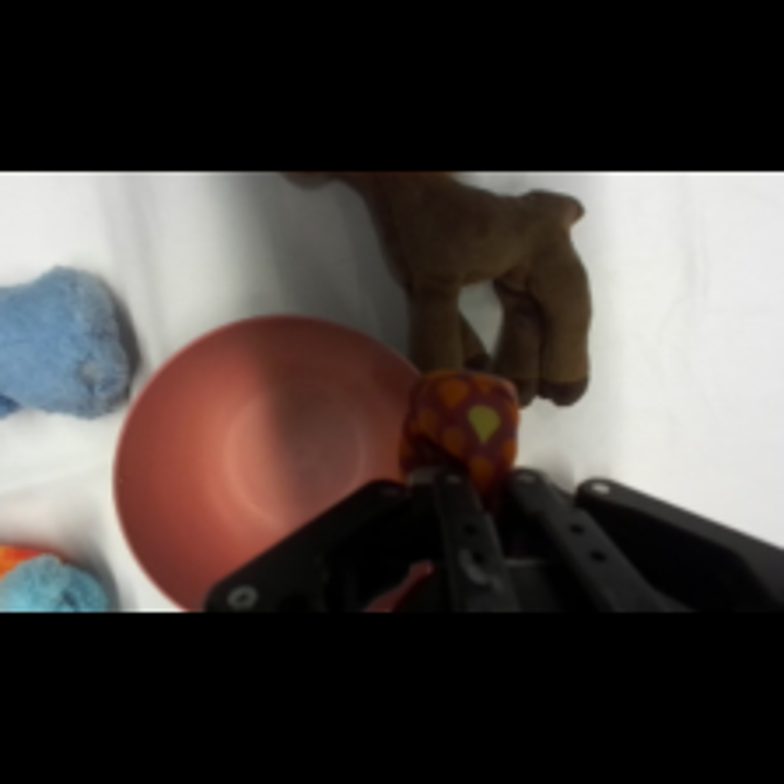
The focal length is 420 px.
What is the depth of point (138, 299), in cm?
25.3
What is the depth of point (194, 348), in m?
0.207
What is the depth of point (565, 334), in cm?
24.1
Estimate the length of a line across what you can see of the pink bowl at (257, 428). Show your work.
Real span ≈ 16.4 cm
Edge pixels: (124, 524), (390, 350)
Span in pixels = √((390 − 124)² + (524 − 350)²) = 318 px
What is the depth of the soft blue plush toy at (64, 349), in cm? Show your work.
Real span ≈ 7.3 cm
Edge pixels: (64, 271), (64, 411)
Span in pixels = 411 − 271 = 140 px
Depth = focal length × real span ÷ span in pixels = 420 × 7.3 ÷ 140 = 21.9 cm
